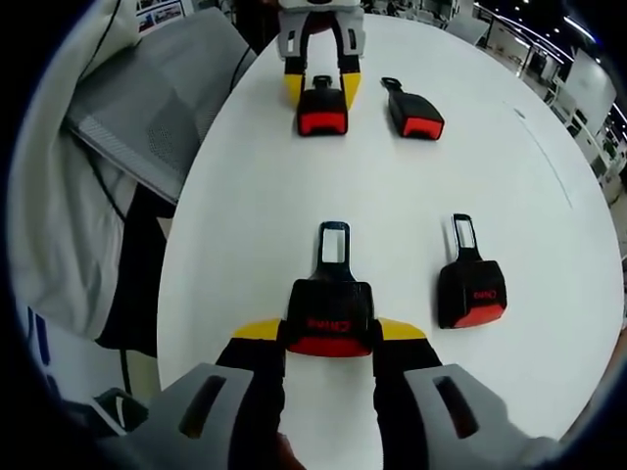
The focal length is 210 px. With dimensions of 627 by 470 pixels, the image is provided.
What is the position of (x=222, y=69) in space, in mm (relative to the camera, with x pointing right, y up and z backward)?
(-193, 332, -285)

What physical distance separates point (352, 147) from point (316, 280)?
0.455 ft

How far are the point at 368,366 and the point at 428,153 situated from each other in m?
0.21

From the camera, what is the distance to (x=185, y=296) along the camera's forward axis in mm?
137

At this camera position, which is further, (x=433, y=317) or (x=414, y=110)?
(x=414, y=110)

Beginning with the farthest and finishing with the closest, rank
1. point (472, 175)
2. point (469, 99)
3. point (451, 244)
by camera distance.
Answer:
point (469, 99), point (472, 175), point (451, 244)

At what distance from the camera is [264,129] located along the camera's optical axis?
21.2cm

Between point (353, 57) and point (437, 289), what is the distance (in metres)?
0.24

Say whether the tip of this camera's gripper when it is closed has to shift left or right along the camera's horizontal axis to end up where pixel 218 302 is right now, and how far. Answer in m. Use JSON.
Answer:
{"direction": "left", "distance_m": 0.078}

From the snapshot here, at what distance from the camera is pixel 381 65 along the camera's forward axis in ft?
0.99

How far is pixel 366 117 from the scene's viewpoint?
0.22 meters

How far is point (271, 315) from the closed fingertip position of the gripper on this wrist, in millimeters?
37

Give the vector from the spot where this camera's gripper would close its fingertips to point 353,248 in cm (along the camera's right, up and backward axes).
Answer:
(2.1, 5.1, -2.4)

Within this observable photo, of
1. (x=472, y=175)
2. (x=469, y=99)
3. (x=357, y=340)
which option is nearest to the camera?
(x=357, y=340)

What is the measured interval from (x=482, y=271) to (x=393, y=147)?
14.7 centimetres

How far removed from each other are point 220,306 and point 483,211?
9.81 inches

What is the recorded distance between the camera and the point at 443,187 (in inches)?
6.71

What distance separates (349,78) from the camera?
18.3 cm

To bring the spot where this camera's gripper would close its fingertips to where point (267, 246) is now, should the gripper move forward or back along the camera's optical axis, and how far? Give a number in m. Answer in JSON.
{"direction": "forward", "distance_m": 0.027}

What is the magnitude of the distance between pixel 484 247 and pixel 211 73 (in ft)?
1.58

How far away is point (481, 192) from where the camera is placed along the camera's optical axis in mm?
168

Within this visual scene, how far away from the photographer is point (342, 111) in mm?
175

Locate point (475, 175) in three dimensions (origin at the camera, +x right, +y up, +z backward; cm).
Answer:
(17.6, 6.5, -17.7)

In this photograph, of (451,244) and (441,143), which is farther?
(441,143)

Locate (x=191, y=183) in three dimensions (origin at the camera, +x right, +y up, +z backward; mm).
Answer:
(-134, 53, -185)

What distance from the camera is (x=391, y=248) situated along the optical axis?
14.8 cm

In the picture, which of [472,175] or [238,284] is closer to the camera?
[238,284]
